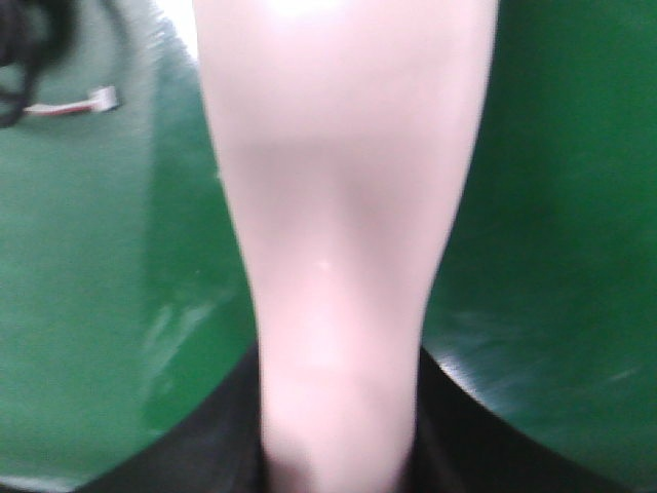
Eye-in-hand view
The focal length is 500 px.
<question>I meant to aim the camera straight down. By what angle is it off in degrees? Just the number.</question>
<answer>20</answer>
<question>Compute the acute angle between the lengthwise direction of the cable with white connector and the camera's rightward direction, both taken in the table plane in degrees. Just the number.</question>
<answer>5</answer>
